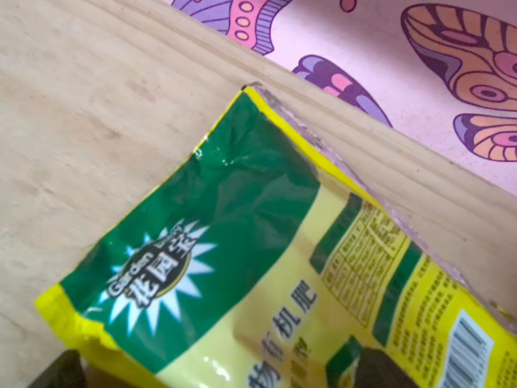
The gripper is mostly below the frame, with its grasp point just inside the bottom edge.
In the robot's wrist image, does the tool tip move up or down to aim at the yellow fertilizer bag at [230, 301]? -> Aiming the end effector at the yellow fertilizer bag at [230, 301] requires, in the camera image, a move up.
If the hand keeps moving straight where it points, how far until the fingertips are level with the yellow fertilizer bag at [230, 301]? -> Along the gripper's pointing direction, the yellow fertilizer bag at [230, 301] lies ahead of the fingertips by 0.6 cm.
